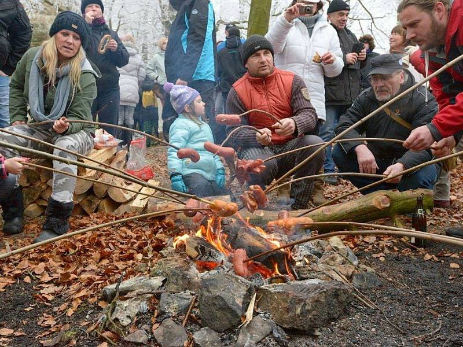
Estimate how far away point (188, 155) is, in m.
3.494
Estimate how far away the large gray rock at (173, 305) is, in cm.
241.0
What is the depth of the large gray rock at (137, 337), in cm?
223.6
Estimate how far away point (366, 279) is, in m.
2.902
